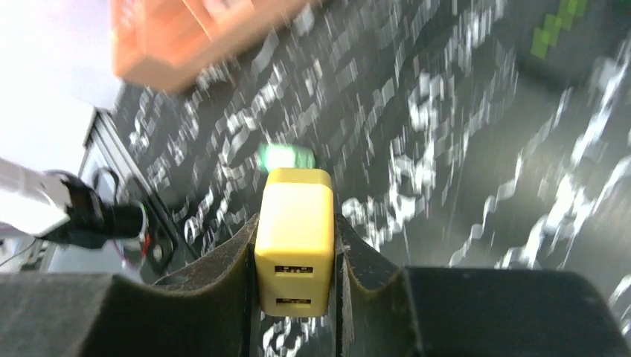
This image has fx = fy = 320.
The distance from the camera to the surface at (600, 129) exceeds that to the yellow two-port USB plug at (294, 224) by 0.11 meters.
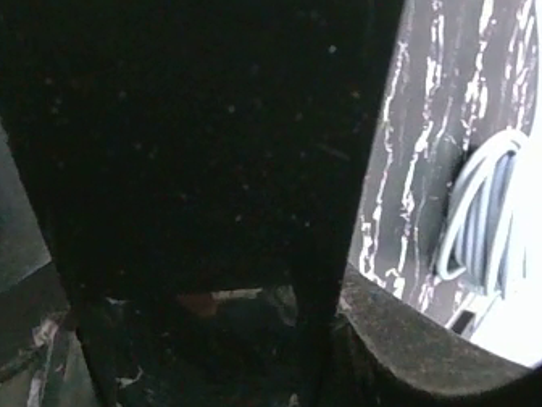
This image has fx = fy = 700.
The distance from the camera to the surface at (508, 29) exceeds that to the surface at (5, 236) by 0.34 meters.
